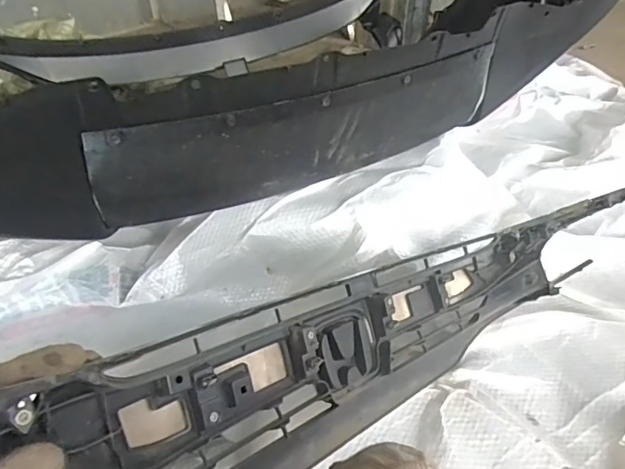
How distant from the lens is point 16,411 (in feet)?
0.984

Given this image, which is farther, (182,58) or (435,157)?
(182,58)

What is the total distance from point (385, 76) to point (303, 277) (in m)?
0.426

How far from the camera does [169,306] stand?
3.324ft

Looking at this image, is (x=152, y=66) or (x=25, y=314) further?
(x=152, y=66)

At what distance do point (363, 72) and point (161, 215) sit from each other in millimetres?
438

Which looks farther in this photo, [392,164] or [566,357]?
[392,164]

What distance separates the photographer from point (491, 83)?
103.2cm

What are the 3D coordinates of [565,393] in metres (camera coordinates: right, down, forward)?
(0.448, 0.282, 0.847)

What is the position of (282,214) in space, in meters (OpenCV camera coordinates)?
(-0.057, -0.038, 0.920)

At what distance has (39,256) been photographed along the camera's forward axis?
3.111ft

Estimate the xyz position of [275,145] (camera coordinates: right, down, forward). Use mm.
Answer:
(-67, -159, 846)

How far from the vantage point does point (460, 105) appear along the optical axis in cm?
103.2

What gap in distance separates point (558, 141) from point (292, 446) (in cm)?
124.0

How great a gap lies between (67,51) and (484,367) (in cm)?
110.8

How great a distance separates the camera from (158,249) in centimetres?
105.4

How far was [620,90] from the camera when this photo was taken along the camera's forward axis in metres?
1.613

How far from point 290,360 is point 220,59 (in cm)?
91.9

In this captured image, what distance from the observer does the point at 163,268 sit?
965 mm

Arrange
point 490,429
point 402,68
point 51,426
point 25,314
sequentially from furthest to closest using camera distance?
point 25,314, point 402,68, point 490,429, point 51,426

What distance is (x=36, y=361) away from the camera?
0.311 meters

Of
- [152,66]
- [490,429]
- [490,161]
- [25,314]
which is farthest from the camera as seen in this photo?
[490,161]

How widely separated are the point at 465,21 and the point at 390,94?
23.16 inches
